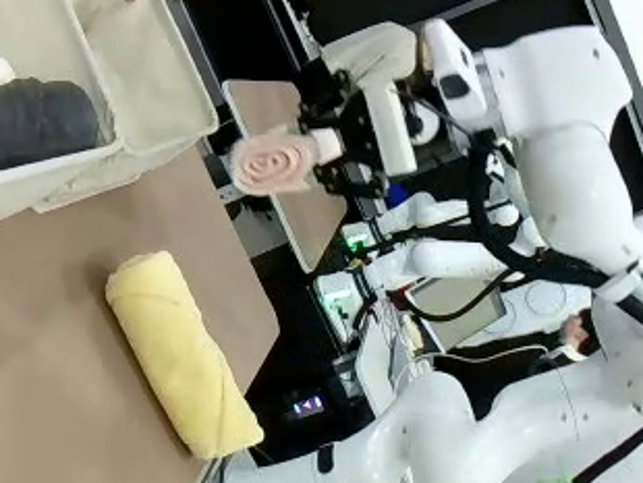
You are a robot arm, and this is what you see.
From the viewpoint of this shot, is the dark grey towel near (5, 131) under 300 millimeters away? No
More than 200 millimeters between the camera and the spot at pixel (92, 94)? Yes
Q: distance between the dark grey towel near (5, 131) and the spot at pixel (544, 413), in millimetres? ~758 millimeters
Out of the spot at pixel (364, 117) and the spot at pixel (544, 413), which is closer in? The spot at pixel (364, 117)
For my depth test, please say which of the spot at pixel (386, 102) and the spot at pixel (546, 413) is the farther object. The spot at pixel (546, 413)
